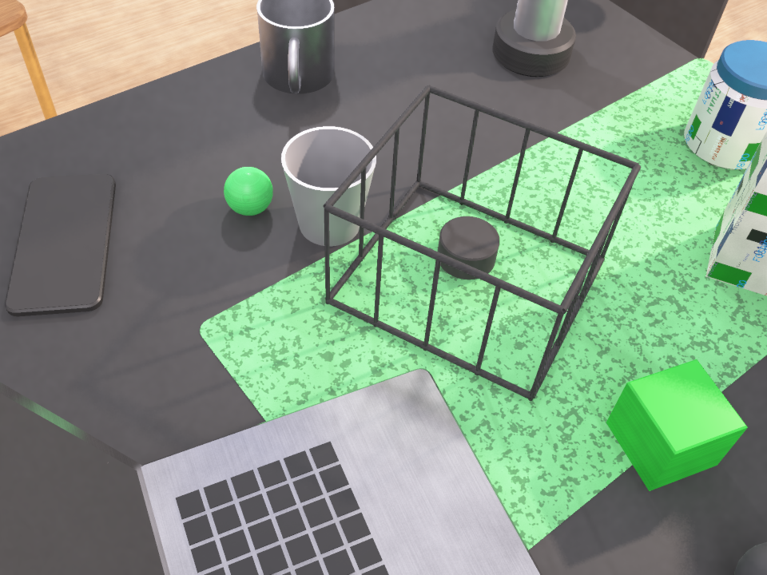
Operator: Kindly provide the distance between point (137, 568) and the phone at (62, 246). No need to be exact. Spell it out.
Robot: thirty-one centimetres
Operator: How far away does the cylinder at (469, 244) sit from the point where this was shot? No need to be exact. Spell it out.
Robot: sixty-seven centimetres
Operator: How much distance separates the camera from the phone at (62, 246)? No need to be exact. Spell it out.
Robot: sixty-eight centimetres
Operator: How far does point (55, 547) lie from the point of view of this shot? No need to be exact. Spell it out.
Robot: forty centimetres
